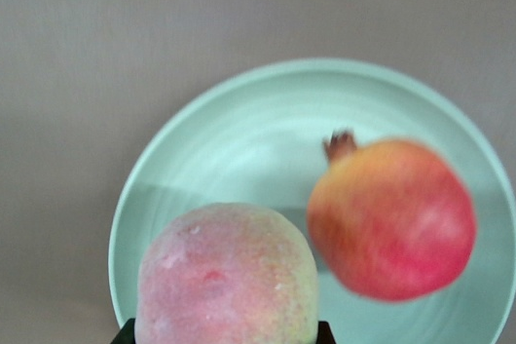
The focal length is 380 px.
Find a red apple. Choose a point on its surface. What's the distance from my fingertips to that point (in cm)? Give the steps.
Where the fingertips would meet: at (230, 336), depth ≈ 16.4 cm
Red apple: at (391, 217), depth ≈ 15.3 cm
Forward = object depth - fingertip depth = 15.3 - 16.4 = -1.1 cm
Right of the fingertips ≈ 6.6 cm
Down from the fingertips ≈ -5.2 cm
Distance = √(forward² + right² + down²) = √((-1.1)² + 6.6² + (-5.2)²) = 8.5 cm
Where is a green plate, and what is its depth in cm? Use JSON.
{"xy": [233, 148], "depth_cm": 20.9}
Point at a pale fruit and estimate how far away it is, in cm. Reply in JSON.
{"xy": [227, 305], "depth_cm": 11.4}
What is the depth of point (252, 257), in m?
0.12
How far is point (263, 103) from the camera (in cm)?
20.0
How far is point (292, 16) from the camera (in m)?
0.20
